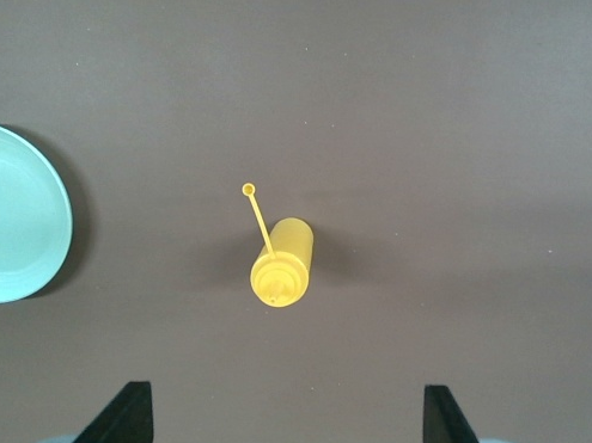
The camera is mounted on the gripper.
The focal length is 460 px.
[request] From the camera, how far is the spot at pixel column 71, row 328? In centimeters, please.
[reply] Looks like 55.5 centimeters.
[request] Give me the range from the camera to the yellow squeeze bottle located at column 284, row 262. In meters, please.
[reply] It's 0.367 meters away.
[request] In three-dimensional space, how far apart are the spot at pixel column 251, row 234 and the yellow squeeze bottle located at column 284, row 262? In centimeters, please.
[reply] Roughly 15.2 centimeters.
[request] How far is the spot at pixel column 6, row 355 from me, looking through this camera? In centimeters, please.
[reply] The depth is 56.8 centimeters.
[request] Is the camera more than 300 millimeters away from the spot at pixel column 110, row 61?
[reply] yep
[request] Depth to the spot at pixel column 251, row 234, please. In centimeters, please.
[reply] Roughly 51.4 centimeters from the viewpoint.
